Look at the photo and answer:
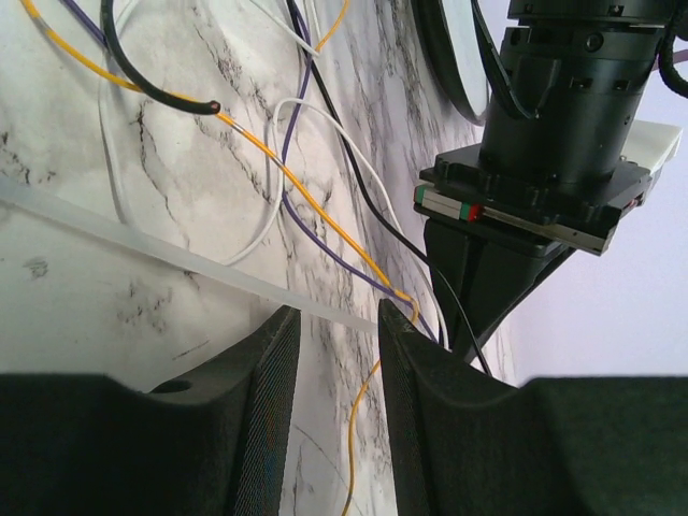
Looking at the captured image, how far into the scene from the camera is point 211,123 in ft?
0.45

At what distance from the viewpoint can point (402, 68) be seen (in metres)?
0.32

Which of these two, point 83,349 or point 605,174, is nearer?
point 83,349

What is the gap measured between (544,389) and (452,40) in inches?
16.77

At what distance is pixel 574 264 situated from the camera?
59.3cm

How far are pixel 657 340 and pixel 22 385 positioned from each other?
68.8 centimetres

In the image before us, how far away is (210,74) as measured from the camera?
0.464 ft

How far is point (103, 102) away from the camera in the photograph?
0.11 m

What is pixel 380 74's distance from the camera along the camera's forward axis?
27.9cm

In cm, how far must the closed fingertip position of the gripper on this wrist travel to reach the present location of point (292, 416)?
4.2

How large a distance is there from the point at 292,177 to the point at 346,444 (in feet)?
0.38

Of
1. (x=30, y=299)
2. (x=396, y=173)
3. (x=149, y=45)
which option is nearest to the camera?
(x=30, y=299)

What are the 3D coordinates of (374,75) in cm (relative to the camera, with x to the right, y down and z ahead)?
(1.8, -11.8, 26.9)

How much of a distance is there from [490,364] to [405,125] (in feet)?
0.88

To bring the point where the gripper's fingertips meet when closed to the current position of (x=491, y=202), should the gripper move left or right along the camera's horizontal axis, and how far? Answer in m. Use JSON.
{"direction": "right", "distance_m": 0.064}

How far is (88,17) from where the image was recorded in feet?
0.34

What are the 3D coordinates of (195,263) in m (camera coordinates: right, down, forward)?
(-0.045, 0.001, 0.125)

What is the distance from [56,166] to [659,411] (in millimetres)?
114

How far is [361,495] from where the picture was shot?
0.19 meters

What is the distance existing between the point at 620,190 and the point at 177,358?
0.562 ft

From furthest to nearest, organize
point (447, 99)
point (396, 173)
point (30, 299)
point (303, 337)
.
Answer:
point (447, 99)
point (396, 173)
point (303, 337)
point (30, 299)

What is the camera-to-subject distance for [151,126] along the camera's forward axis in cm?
11.8

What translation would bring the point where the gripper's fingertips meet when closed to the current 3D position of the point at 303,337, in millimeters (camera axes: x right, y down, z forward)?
(-11, 12, 18)

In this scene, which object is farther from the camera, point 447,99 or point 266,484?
point 447,99

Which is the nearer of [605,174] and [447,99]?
[605,174]

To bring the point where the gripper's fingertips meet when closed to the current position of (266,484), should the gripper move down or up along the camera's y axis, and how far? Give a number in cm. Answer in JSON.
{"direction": "down", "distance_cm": 3.1}

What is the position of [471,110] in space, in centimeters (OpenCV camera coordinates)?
(12.2, -14.7, 41.2)
